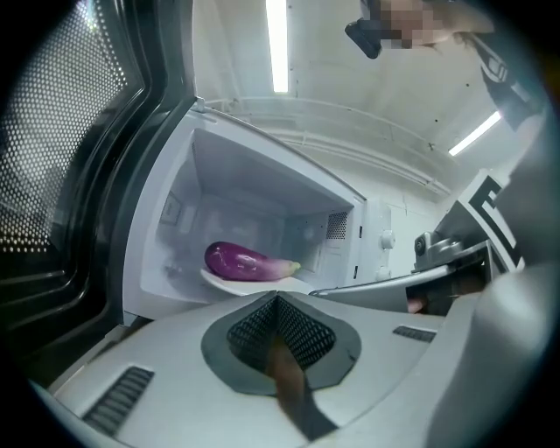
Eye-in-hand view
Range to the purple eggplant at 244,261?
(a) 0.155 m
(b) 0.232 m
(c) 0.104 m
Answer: a
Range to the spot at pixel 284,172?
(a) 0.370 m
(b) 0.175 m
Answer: b
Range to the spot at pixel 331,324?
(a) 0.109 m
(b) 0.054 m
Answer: b
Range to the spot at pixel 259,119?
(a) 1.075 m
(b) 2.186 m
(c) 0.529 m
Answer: b
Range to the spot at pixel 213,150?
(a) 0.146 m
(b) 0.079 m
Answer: a
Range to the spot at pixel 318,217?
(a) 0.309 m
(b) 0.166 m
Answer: a
